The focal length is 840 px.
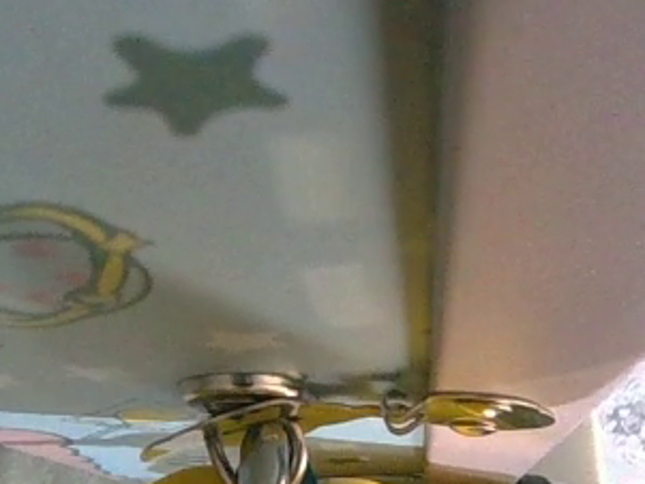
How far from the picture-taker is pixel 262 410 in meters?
0.086

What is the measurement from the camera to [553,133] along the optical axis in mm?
54

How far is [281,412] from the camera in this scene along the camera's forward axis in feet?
0.284

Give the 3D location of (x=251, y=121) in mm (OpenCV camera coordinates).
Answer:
(-4, -7, 51)

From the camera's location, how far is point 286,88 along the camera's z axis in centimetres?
4.9

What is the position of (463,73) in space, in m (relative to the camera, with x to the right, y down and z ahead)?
(0.008, -0.010, 0.049)

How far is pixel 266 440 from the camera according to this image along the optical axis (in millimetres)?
81

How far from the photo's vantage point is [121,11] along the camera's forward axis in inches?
1.67

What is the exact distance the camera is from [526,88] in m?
0.050

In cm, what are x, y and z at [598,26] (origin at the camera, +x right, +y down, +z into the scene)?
(1.5, -1.1, 4.6)

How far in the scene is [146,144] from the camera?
0.171 feet

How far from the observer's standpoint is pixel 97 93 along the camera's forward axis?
47 mm
